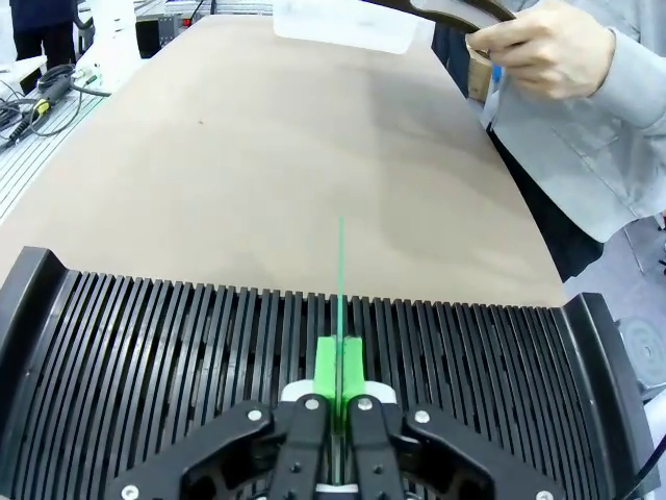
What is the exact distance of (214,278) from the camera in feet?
0.921

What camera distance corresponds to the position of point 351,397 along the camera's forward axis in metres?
0.110

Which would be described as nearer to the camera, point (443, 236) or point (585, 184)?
point (443, 236)

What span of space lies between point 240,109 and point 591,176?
1.538 feet

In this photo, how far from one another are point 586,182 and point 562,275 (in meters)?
0.174

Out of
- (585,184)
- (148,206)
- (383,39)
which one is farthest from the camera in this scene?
(383,39)

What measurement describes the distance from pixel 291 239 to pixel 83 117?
0.709 m

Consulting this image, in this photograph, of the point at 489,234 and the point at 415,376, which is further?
the point at 489,234

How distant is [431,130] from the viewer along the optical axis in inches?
19.41

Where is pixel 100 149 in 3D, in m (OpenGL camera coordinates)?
(-0.282, 0.136, -0.377)

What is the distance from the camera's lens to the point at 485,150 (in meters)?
0.483

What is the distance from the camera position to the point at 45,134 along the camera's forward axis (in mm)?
611

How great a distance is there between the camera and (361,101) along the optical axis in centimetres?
52.0

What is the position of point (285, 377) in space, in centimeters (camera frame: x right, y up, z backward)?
(-2.8, -7.0, -21.7)

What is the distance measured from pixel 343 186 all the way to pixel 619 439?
33.9 centimetres

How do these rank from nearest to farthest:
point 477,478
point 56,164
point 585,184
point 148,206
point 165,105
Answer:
point 477,478, point 148,206, point 56,164, point 585,184, point 165,105

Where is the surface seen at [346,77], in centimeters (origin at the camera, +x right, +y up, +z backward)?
(2.2, 31.2, -58.0)

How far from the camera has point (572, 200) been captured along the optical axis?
0.417 m

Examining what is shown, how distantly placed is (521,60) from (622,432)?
0.970 ft

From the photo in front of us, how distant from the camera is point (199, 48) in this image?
627 mm

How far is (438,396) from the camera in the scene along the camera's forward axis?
0.727 ft

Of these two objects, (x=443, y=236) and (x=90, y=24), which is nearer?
(x=443, y=236)

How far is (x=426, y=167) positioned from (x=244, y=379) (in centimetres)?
32.6
